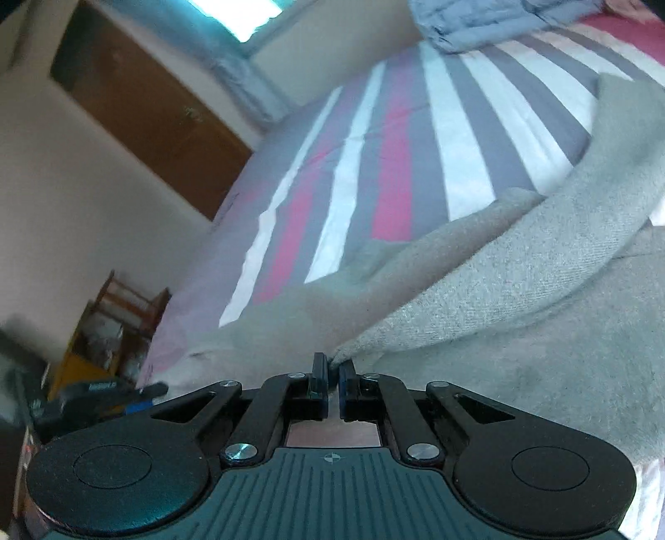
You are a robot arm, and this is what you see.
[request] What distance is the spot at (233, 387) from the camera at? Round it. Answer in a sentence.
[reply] Measured from the camera, the spot at (233, 387) is 9 centimeters away.
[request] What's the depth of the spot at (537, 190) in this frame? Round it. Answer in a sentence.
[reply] From where the picture was taken, the spot at (537, 190) is about 26 centimeters away.
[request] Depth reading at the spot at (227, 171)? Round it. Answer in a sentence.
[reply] Looking through the camera, the spot at (227, 171) is about 220 centimeters away.
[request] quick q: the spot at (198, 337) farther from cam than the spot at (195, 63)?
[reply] No.
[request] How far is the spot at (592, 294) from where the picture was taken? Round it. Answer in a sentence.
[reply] The image puts the spot at (592, 294) at a depth of 15 centimeters.
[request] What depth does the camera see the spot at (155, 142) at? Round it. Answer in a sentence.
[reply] The distance from the camera to the spot at (155, 142) is 201 centimeters.
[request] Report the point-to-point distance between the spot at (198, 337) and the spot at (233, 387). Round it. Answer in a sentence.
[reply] From the spot at (198, 337) to the spot at (233, 387) it is 52 centimeters.
